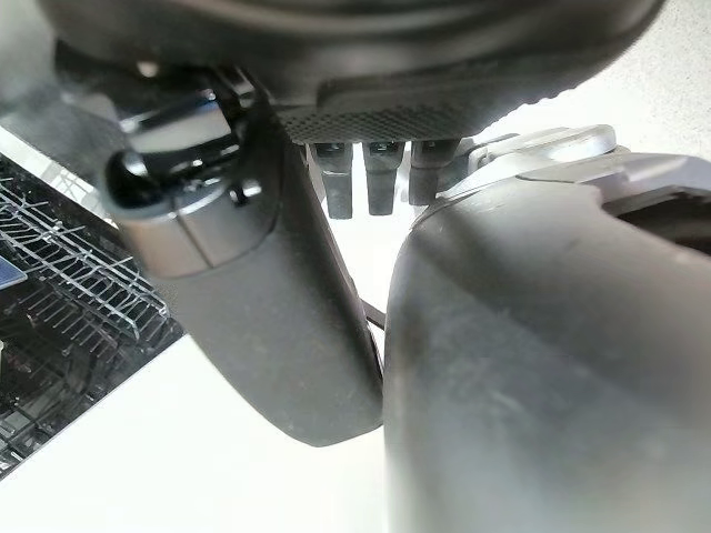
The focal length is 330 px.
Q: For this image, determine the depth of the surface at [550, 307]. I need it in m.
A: roughly 0.056 m
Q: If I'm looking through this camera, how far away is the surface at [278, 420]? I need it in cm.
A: roughly 7.2 cm
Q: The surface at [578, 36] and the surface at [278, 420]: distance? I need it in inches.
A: roughly 3.3 in
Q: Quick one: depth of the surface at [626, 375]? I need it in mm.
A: roughly 43 mm
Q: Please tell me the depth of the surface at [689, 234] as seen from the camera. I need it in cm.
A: roughly 8.0 cm
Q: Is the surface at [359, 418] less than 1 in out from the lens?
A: no
